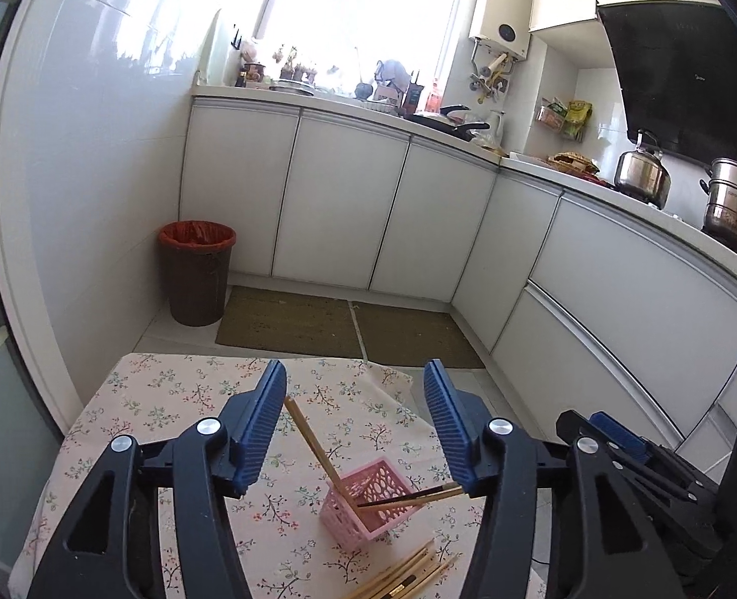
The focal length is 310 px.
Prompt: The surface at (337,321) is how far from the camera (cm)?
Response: I'd estimate 117.5 centimeters.

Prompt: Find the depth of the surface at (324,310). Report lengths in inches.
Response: Estimated at 47.9 inches.

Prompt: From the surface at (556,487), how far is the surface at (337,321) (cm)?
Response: Just about 112.2 centimeters.

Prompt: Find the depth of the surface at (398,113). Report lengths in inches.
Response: 50.4 inches or so.

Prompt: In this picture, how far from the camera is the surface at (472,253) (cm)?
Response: Estimated at 125.3 centimeters.

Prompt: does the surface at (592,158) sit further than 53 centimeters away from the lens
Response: yes

